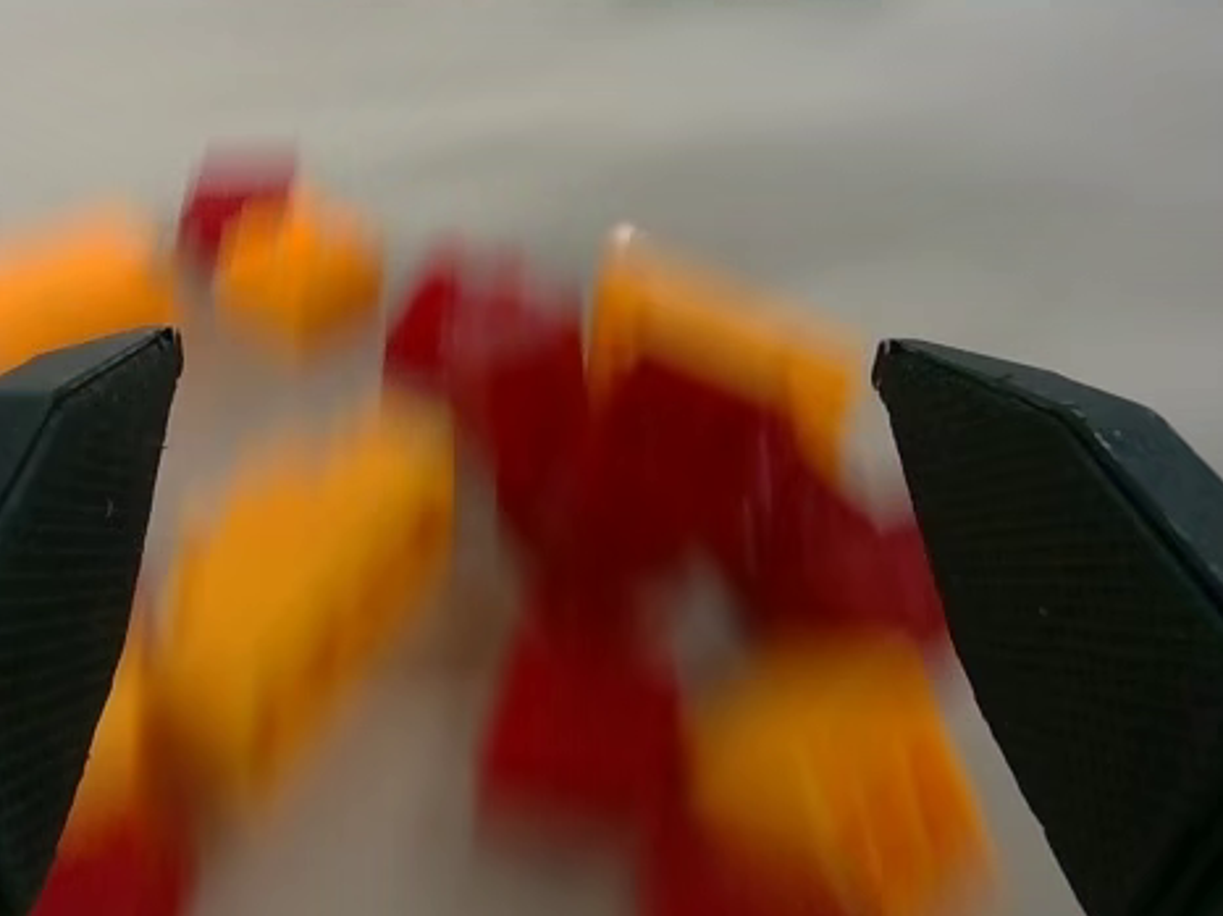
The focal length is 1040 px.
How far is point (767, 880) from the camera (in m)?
0.132
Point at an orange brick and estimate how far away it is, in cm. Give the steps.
Pixel: (300, 263)
Edges: (227, 236), (373, 309)
Size in pixels = sqrt((373 - 227)**2 + (309 - 236)**2) = 163 px
Actual size ~ 4.0 cm
Depth = focal length * actual size / size in pixels = 1040 * 4.0 / 163 = 25.5 cm
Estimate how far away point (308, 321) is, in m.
0.231
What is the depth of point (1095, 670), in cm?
7.0
